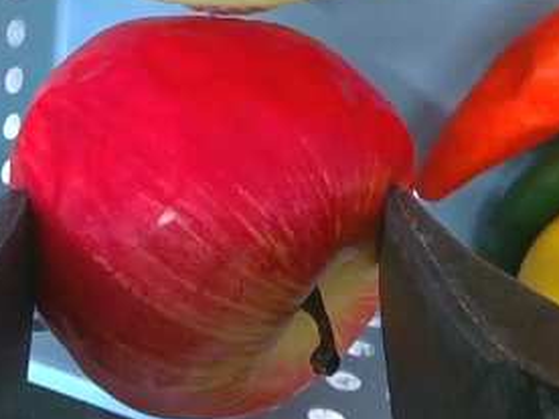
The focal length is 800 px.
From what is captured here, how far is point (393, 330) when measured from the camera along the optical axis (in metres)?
0.127

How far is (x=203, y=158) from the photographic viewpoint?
0.121 m

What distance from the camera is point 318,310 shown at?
0.462 feet

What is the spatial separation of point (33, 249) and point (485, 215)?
13.8 cm

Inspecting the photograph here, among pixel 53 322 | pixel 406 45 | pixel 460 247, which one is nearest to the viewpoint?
pixel 460 247

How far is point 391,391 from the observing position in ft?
0.425

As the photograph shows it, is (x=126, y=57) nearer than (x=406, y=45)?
Yes

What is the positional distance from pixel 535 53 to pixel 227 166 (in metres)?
0.096

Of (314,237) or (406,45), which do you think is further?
(406,45)

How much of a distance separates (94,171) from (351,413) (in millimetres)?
95

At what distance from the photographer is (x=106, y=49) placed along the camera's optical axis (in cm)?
13.5

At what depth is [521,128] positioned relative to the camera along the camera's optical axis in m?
0.189

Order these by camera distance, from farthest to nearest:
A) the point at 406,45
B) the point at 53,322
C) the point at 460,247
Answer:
the point at 406,45 > the point at 53,322 > the point at 460,247

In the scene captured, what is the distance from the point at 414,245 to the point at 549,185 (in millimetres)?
97

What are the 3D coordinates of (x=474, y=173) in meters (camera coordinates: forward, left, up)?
(0.201, -0.049, 0.009)

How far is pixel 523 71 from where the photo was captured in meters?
0.185

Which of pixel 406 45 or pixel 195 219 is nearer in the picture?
pixel 195 219

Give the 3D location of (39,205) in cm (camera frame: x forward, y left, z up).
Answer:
(12.9, 3.9, 0.1)

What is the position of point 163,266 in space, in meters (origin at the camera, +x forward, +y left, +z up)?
(0.120, 0.017, -0.008)

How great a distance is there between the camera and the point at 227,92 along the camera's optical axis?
12.7 cm

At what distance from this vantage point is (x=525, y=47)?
0.612ft

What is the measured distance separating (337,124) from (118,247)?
40 mm

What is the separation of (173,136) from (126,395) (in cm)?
4.5
